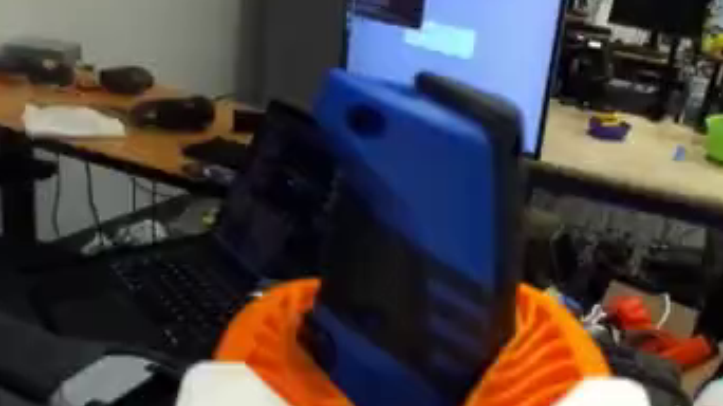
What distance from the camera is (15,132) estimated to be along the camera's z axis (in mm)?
1715

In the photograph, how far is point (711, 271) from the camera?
2558 mm

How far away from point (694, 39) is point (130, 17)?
3601mm

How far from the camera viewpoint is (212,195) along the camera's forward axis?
1.590 m

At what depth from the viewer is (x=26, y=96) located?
197.1cm

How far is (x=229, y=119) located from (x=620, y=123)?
1.250 metres

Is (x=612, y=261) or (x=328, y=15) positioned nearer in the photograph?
(x=612, y=261)

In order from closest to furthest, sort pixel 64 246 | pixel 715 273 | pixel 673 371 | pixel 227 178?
pixel 673 371 → pixel 227 178 → pixel 715 273 → pixel 64 246

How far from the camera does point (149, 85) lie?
6.985 ft

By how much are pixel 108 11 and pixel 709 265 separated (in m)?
2.230

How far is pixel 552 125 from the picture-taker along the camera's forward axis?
243.8 cm

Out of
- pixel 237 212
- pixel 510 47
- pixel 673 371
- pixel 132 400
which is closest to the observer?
pixel 132 400

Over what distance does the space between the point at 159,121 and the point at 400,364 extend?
177.7 cm

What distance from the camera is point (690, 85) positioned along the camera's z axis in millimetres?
4796

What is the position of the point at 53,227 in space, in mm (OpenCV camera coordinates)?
(-1073, 88, 2747)

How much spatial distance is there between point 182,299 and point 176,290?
0.078 ft

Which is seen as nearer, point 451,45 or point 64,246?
point 451,45

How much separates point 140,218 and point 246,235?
2.270 metres

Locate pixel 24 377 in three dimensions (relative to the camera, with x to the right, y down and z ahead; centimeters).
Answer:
(-17.2, 8.9, 39.7)

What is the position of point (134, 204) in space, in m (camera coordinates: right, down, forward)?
(-0.897, 0.007, 3.104)

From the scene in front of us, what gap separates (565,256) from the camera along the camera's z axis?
280.5 cm

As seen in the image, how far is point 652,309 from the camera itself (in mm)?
1168

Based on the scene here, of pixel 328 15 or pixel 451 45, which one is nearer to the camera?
pixel 451 45
